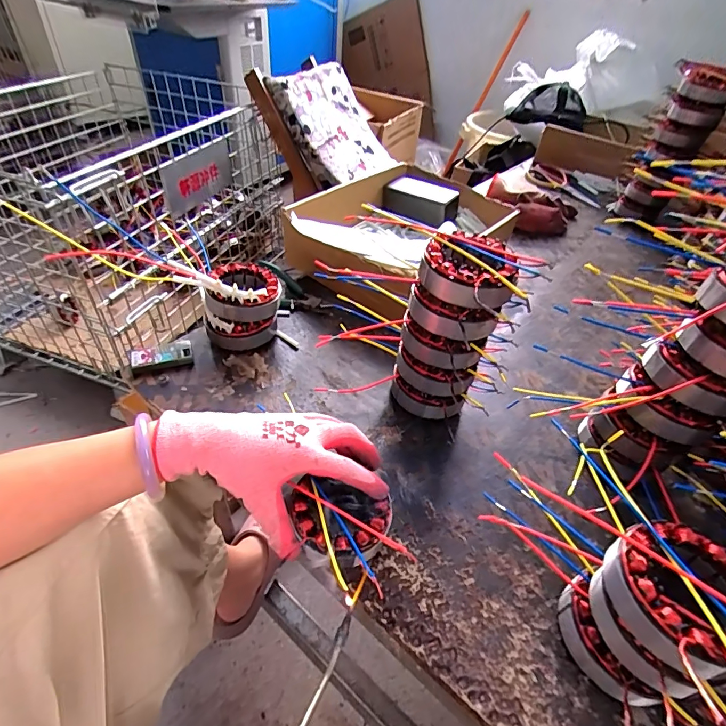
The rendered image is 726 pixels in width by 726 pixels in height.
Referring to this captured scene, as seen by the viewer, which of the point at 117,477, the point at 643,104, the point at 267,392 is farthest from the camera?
the point at 643,104

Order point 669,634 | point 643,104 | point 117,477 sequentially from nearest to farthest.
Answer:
point 669,634, point 117,477, point 643,104

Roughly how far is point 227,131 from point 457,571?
4.136 ft

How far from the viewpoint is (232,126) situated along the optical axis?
119.5cm

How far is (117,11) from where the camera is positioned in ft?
4.586

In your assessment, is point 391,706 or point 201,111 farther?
point 201,111

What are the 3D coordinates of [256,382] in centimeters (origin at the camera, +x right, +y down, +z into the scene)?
(-12.5, 2.3, 50.1)

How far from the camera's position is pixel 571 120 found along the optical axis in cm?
108.1

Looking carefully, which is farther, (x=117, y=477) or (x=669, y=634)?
(x=117, y=477)

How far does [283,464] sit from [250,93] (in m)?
1.156

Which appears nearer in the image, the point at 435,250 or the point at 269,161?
the point at 435,250

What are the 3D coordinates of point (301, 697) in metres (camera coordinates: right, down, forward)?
(-0.106, 0.576, 0.739)

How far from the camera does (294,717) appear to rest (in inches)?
28.27

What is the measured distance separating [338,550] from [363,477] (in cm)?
6.0

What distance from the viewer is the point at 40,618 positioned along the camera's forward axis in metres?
0.311

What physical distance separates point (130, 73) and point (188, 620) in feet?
5.250

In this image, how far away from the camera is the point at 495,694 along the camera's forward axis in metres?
0.309

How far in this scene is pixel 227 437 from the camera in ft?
1.087

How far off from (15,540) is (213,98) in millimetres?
1352

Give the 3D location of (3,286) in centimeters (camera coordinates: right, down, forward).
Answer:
(-88.2, -18.8, 105.3)

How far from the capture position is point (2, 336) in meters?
1.148

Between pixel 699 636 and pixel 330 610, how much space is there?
2.368 ft

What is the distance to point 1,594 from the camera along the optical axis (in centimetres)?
30.3
